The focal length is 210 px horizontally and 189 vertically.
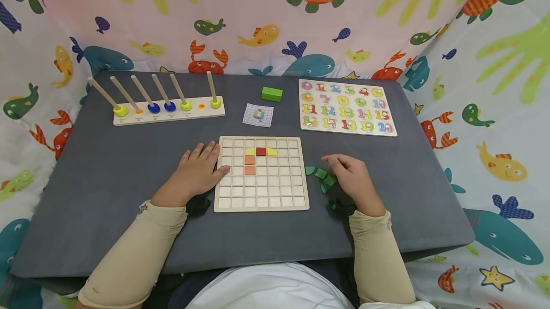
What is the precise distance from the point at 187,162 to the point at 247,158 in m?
0.145

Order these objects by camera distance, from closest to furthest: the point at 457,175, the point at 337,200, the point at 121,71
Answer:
1. the point at 337,200
2. the point at 457,175
3. the point at 121,71

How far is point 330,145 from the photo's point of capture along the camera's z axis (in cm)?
59.2

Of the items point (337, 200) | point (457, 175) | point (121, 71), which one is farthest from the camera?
point (121, 71)

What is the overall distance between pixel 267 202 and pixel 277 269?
0.517 ft

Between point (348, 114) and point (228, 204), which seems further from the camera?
point (348, 114)

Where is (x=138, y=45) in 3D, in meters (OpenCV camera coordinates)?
(-0.383, -0.342, 0.588)

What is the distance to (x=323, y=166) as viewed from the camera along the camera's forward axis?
554mm

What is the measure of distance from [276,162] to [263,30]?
402 mm

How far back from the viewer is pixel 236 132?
0.582 metres

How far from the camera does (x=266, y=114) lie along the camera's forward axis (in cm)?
62.8

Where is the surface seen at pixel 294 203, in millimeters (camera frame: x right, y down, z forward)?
(49, 131, 499)

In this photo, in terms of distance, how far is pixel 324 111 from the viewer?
65.2cm

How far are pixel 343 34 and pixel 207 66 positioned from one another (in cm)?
42.3

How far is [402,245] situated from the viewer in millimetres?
493

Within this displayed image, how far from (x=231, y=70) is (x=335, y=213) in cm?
58.1

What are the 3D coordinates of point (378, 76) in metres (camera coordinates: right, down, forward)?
(0.378, -0.312, 0.754)

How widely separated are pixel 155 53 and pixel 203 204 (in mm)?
524

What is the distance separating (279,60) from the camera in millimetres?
666

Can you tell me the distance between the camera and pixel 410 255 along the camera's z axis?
69.3 cm

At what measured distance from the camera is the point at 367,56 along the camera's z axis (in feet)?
2.201

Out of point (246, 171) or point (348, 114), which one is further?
point (348, 114)

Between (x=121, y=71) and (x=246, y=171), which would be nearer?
(x=246, y=171)
